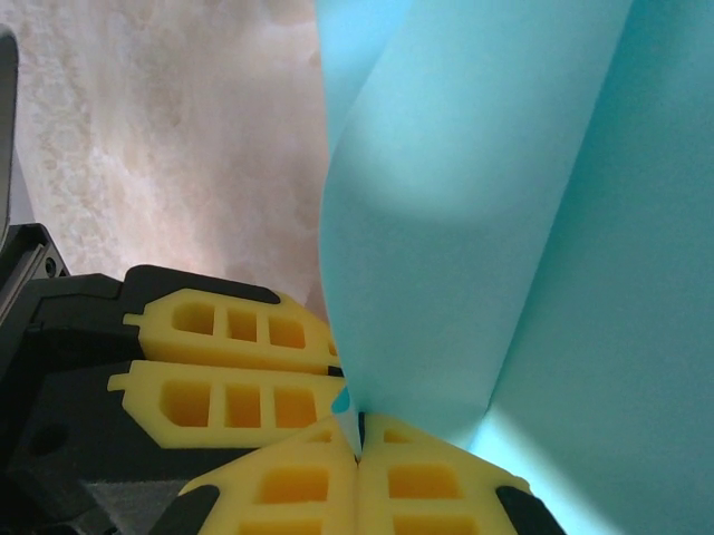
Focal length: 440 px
Looking at pixel (530, 152) and pixel (90, 132), what sits nearer the lens is pixel (530, 152).
Relative to the camera, pixel (253, 55) sits at a depth of 130 millimeters.
The estimated depth of pixel (183, 358) from the camera is 101 millimeters.
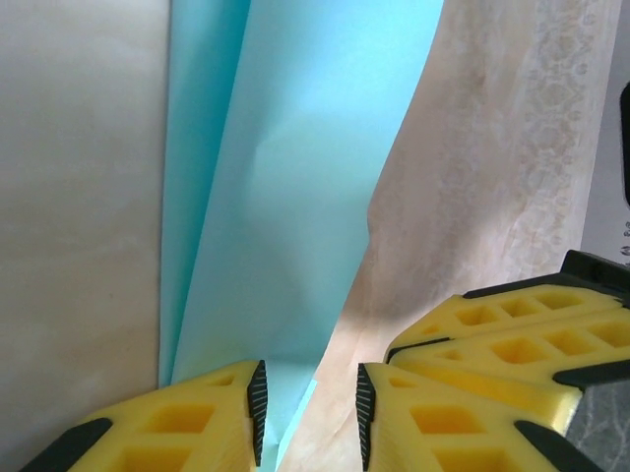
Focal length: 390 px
Looking at pixel (22, 400) and pixel (311, 189), what sits nearer the lens is pixel (22, 400).
Relative to the camera, pixel (281, 317) sits at a depth of 95 millimeters.
The estimated depth of pixel (141, 124) from the camera is 68 millimeters.
